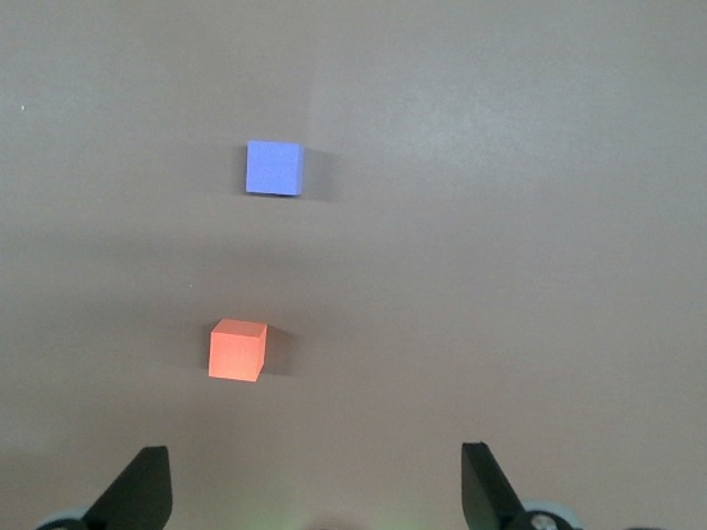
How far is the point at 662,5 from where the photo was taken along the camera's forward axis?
0.597m

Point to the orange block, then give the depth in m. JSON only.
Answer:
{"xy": [240, 351], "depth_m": 0.628}

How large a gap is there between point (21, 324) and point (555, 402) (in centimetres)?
75.9

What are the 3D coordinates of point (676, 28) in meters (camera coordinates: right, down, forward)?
(0.391, -0.286, 0.602)

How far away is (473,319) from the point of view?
2.207 ft

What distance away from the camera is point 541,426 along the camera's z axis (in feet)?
2.295

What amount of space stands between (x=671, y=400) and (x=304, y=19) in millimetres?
708

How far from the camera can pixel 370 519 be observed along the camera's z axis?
0.732 metres

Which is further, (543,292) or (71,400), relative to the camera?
(71,400)

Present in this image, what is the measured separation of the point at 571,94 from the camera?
61.8 centimetres

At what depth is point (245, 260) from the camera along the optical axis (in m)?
0.665

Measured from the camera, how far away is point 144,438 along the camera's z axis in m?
0.715

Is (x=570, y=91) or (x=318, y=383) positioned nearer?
(x=570, y=91)

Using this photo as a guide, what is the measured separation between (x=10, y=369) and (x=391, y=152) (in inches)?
24.36

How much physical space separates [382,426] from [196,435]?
27.0 centimetres

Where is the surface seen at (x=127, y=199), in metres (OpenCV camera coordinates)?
(-0.299, -0.087, 0.652)

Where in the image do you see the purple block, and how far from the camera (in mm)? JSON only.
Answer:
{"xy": [276, 169], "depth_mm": 585}

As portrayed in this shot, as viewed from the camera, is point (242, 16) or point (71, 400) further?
point (71, 400)

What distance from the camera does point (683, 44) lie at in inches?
23.81
